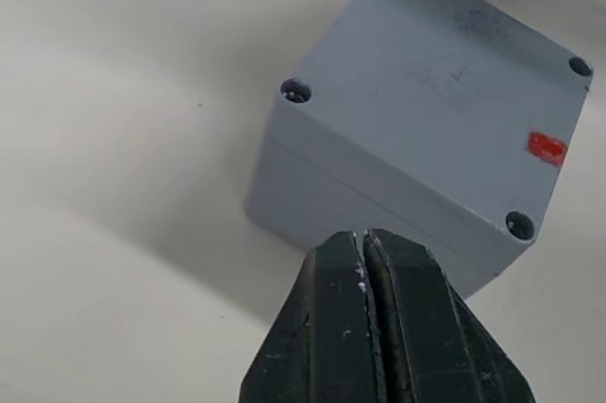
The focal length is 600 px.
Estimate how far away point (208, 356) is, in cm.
15.7
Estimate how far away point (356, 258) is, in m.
0.080
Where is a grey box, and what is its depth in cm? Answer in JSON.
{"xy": [421, 124], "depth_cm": 14.6}
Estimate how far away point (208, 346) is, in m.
0.159
